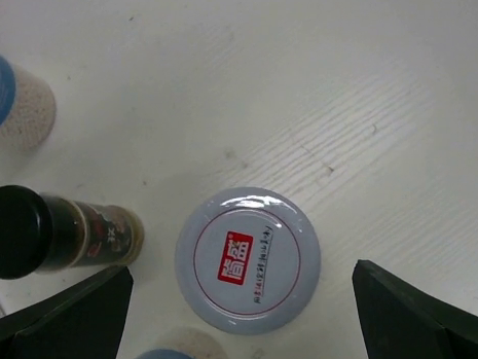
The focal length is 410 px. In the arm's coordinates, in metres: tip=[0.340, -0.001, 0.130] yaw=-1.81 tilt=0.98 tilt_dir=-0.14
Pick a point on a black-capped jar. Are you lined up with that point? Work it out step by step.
Black-capped jar: pixel (23, 231)
Going straight down, the gripper lands at: (248, 270)
Error right in the picture: about -0.094 m
Error up in the picture: about 0.017 m
Picture right, in the arm's axes = (cos(yaw), sin(yaw)) = (cos(-1.81), sin(-1.81)) = (-0.237, -0.972)
Picture up, in the arm's axes = (-sin(yaw), cos(yaw)) = (0.972, -0.237)
Move = error right * picture right + error up * picture up = -0.094 * (-0.237, -0.972) + 0.017 * (0.972, -0.237) = (0.039, 0.087) m
Target = tip + move = (0.340, -0.001) + (0.039, 0.087) = (0.379, 0.086) m
Length of the move = sqrt(0.039^2 + 0.087^2) = 0.095 m
Lined up (within 0.02 m)? 0.095 >= 0.02, so no
